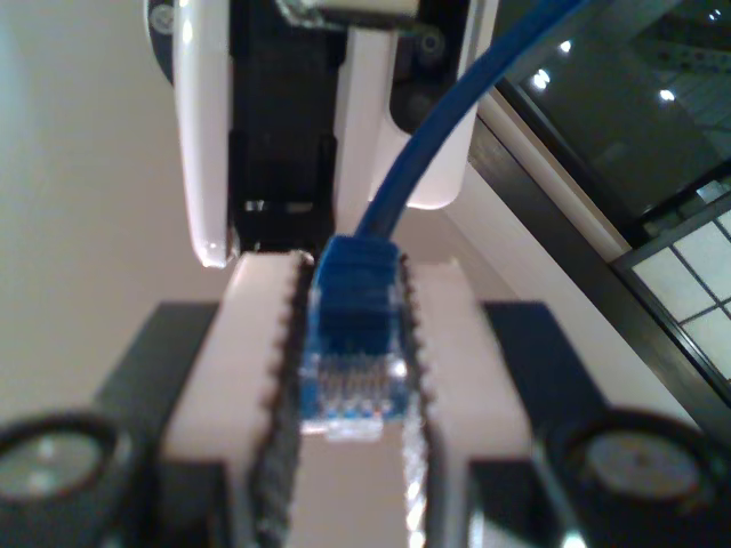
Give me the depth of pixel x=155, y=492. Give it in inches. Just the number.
2.7

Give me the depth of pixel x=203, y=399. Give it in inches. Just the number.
3.1

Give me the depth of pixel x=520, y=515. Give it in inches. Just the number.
2.6

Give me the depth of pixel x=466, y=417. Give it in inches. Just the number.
3.0

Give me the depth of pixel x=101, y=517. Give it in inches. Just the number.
2.4

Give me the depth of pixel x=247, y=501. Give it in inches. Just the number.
2.7

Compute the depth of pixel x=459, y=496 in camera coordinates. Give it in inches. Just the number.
2.8

